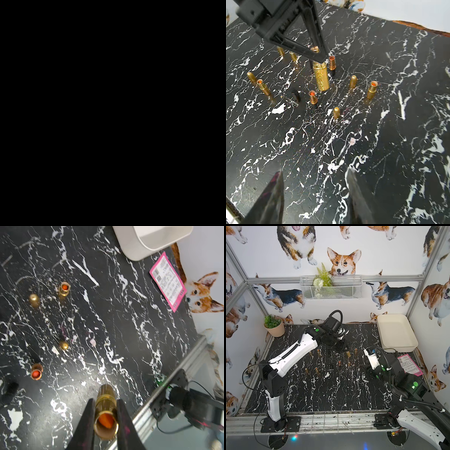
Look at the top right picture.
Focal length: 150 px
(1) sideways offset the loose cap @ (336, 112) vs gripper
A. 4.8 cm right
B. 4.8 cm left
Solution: A
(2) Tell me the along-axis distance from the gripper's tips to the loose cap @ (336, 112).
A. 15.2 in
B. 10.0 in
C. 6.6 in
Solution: B
